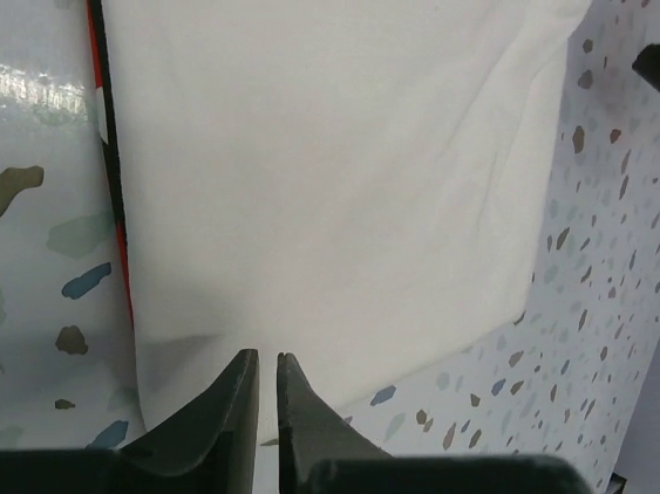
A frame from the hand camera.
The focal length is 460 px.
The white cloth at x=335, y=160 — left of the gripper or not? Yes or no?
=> No
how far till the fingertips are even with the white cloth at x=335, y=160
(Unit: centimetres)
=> Estimated 7.0 centimetres.
